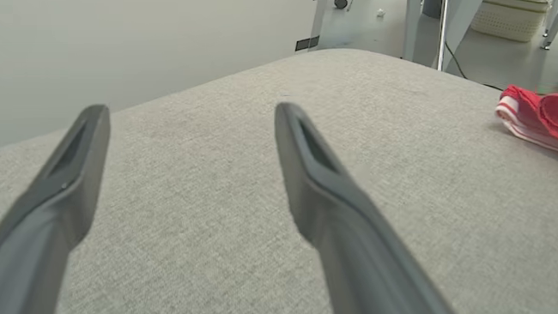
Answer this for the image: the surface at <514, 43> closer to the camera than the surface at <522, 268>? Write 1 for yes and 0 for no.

0

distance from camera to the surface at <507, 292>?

about 239 mm

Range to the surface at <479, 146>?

about 367 mm

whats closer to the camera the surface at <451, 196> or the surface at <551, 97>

the surface at <451, 196>

